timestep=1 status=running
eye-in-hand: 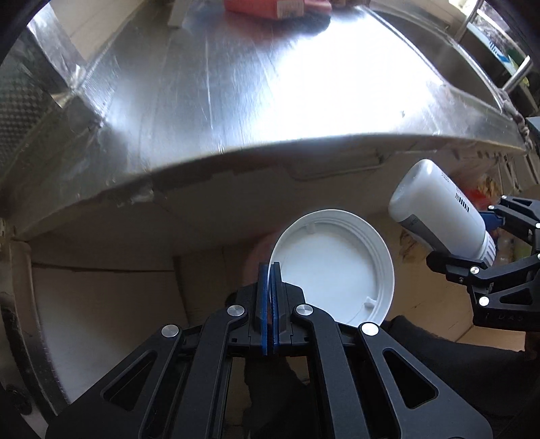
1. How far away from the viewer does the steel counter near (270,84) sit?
around 142 millimeters
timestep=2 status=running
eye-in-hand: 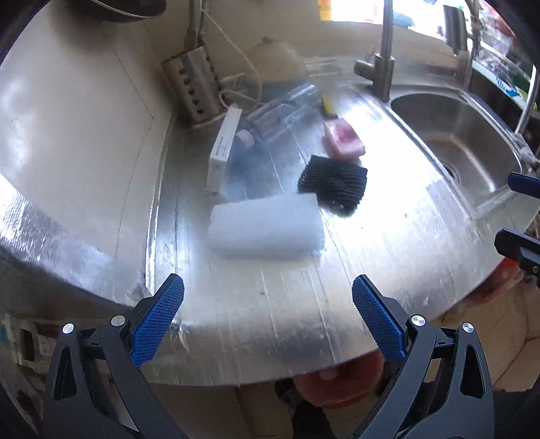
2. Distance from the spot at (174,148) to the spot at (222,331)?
around 311 millimeters
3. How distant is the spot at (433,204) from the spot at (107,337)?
around 337 millimeters
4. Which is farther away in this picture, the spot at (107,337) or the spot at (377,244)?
the spot at (377,244)
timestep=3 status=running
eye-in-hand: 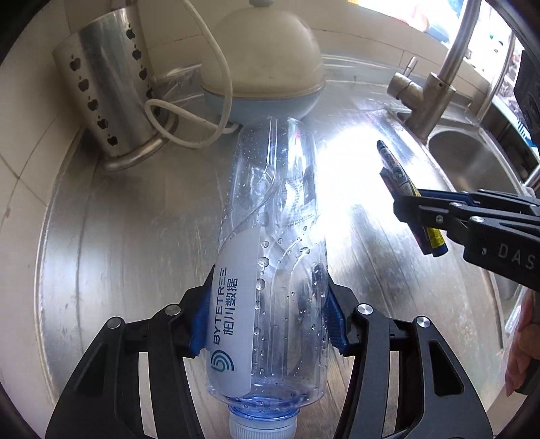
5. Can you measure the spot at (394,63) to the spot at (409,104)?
around 167 millimeters
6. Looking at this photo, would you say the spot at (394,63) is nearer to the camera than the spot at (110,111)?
no
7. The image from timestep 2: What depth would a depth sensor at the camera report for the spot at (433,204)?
around 216 millimeters
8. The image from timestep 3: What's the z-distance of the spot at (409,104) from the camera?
around 213 millimeters
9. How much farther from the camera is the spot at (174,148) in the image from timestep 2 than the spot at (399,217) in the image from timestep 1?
207 millimeters
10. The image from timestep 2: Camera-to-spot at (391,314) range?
around 70 millimeters
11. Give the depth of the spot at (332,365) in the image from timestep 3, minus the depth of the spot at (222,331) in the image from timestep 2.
-88 millimeters
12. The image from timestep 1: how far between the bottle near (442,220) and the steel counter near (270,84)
around 166 millimeters
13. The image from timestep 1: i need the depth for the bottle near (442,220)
around 106 millimeters
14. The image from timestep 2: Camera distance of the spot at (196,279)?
around 233 millimeters
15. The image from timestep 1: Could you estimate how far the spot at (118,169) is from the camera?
around 126 millimeters
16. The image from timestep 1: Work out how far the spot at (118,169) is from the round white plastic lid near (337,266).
around 176 millimeters
